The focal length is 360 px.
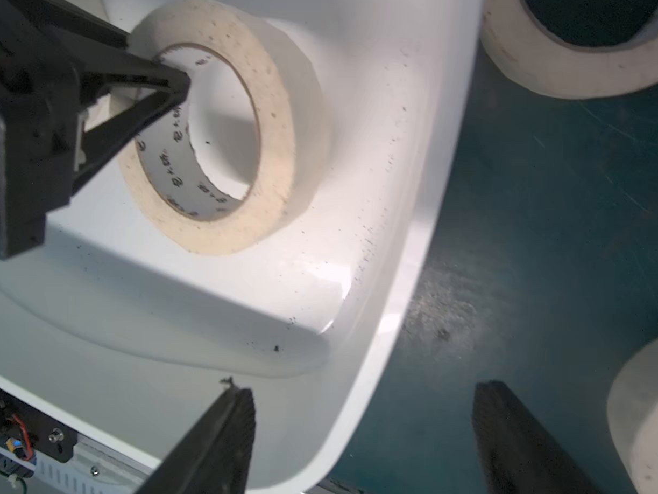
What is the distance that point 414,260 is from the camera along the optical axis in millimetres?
146

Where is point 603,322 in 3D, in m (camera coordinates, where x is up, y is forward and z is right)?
(-0.042, 0.211, 0.166)

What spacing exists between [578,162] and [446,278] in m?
0.098

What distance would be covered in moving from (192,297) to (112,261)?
78 millimetres

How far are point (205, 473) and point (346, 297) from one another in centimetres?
17.9

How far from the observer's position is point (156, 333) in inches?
11.13

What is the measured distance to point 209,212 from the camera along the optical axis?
19.7cm

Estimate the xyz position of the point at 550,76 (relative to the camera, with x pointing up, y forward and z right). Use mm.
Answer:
(74, 155, 103)

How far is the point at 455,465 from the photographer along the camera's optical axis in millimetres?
269

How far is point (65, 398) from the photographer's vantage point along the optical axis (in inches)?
9.45

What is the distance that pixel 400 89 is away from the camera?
20.8 centimetres

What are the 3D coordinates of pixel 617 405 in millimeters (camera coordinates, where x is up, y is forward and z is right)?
(-87, 211, 172)

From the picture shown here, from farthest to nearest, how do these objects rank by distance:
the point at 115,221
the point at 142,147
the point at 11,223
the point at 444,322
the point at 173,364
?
1. the point at 115,221
2. the point at 173,364
3. the point at 444,322
4. the point at 142,147
5. the point at 11,223

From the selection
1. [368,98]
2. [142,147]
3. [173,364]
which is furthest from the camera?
[173,364]

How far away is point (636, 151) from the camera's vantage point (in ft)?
0.595

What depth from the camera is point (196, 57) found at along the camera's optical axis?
0.614 feet

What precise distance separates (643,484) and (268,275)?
0.250 m

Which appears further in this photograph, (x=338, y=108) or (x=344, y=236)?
(x=344, y=236)

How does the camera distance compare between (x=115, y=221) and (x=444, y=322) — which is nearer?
(x=444, y=322)

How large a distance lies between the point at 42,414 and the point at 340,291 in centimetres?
33.8

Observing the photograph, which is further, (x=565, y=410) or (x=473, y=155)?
(x=565, y=410)

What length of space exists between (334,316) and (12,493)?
0.455 m

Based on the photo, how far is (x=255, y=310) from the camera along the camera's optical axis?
285 millimetres
